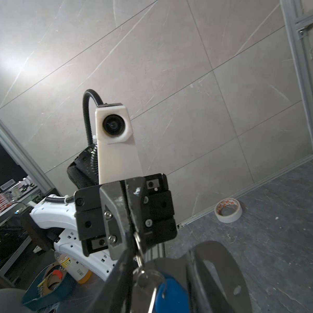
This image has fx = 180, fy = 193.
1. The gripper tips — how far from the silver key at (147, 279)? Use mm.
18 millimeters
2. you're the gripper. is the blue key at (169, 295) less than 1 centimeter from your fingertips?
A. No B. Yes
A
